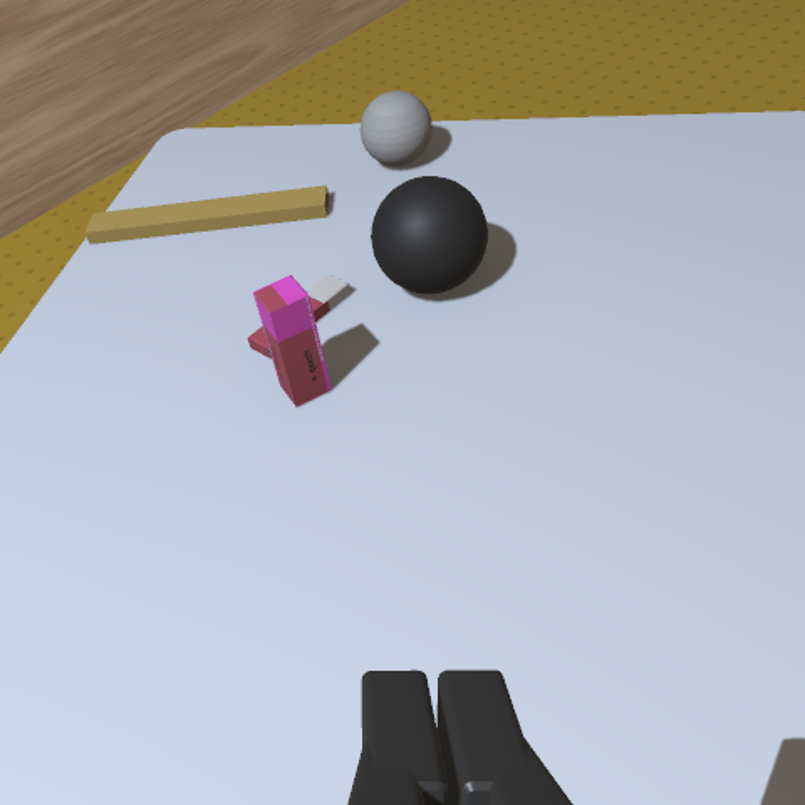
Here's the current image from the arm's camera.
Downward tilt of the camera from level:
45 deg
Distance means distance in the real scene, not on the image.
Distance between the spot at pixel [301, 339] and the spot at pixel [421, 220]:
8.2 cm
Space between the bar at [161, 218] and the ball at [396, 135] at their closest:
3.3 cm
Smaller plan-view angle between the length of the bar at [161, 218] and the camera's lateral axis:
1 deg
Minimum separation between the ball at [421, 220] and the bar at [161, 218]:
6.6 cm
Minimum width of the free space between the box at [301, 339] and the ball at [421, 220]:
5.4 cm
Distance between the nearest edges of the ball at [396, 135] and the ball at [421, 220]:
7.5 cm
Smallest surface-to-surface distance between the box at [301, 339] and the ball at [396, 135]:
16.5 cm
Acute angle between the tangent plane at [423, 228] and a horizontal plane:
48 deg
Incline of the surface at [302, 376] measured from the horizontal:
90 deg
